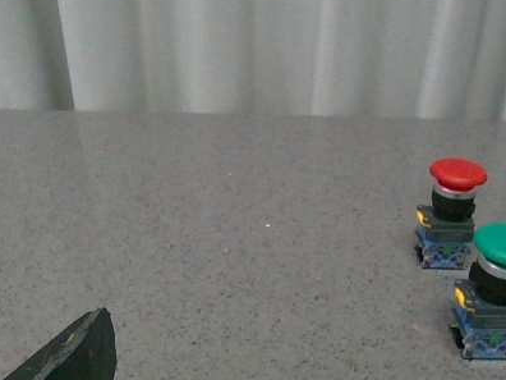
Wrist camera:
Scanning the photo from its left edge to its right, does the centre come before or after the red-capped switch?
Before
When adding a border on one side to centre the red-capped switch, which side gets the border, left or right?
Right
